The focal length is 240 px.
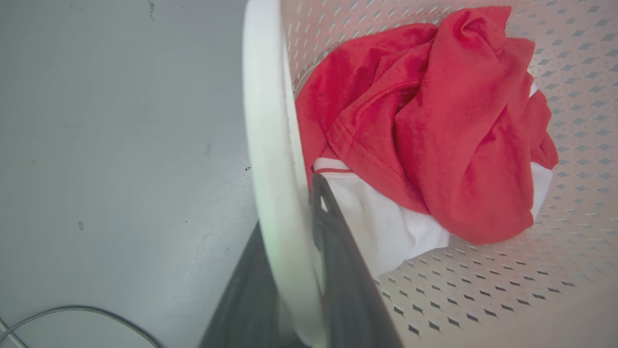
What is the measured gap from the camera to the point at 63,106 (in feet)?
0.63

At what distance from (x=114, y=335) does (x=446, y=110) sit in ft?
1.04

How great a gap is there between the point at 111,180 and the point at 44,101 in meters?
0.09

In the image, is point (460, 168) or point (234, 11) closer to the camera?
point (460, 168)

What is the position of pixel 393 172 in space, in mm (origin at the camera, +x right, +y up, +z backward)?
(62, 1, -177)

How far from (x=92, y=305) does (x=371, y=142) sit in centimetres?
26.2

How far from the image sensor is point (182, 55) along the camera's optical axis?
8.08 inches

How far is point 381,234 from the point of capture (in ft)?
0.57

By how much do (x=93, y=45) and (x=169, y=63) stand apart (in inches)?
2.74

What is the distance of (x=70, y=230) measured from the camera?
0.19 metres

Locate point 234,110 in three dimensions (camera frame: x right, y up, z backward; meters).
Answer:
(-0.066, 0.057, -0.210)

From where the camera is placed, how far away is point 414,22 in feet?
0.63

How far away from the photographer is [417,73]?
16.5 cm

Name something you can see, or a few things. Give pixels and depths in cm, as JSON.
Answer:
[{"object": "garment", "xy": [435, 120], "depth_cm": 15.7}]

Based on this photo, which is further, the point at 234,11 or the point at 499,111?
the point at 234,11

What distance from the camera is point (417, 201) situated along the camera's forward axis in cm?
17.8

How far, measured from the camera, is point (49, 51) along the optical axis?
191 mm
